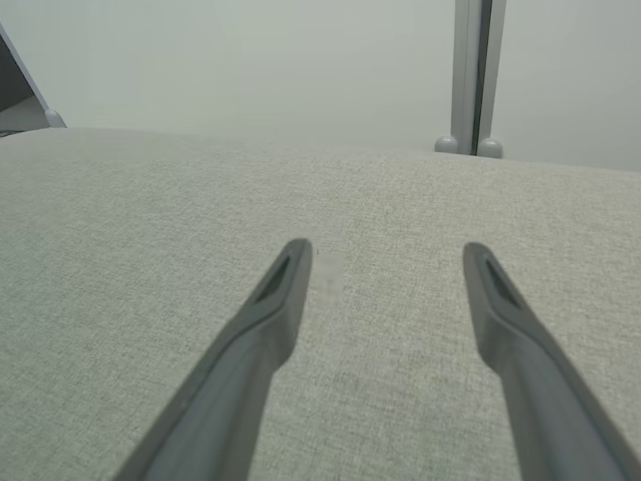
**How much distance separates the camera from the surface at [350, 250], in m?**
0.241

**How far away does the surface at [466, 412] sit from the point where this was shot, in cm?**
15.3

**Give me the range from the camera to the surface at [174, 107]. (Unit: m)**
0.842

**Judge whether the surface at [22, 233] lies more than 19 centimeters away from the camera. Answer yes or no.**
yes

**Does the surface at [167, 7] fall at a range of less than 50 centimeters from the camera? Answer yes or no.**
no

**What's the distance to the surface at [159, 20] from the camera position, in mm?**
719

